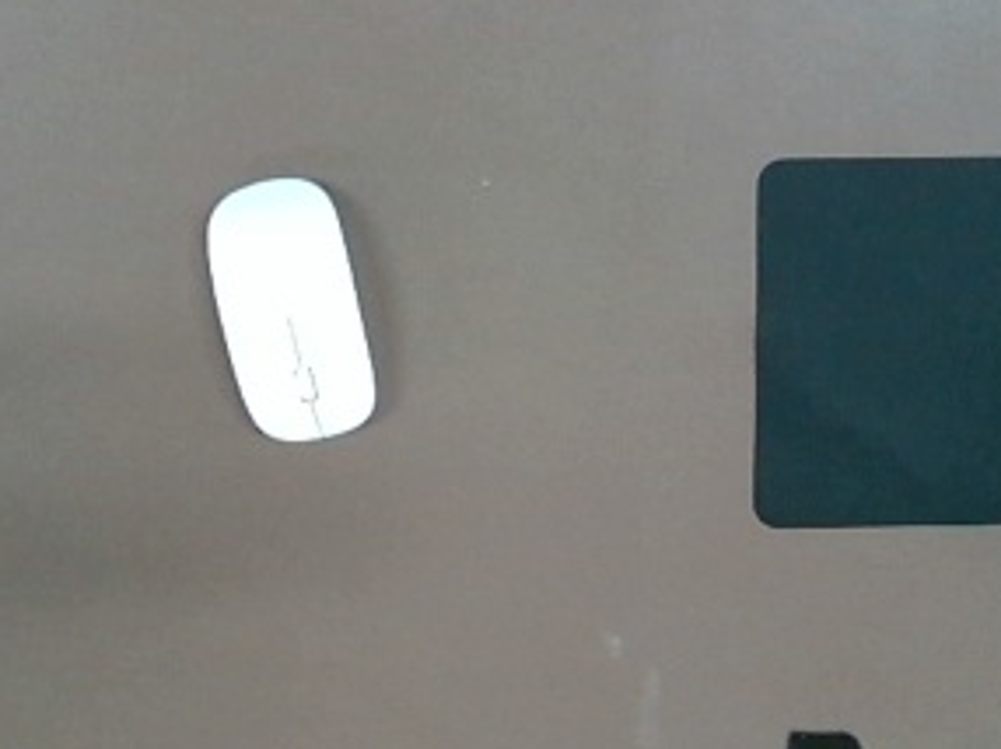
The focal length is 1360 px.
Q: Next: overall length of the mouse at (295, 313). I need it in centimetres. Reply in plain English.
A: Tip to tip, the mouse at (295, 313) measures about 11.3 cm.
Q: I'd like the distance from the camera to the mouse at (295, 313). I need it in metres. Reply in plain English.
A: Measured from the camera, the mouse at (295, 313) is 0.573 m away.
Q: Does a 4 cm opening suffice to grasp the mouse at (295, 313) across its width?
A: Nope
